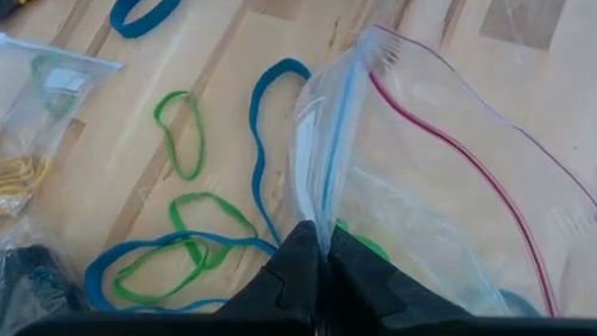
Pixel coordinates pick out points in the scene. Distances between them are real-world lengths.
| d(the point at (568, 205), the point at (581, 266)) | 3.5 cm |
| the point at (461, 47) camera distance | 27.8 cm |
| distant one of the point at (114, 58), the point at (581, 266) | The point at (114, 58) |
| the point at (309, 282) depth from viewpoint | 7.0 cm |
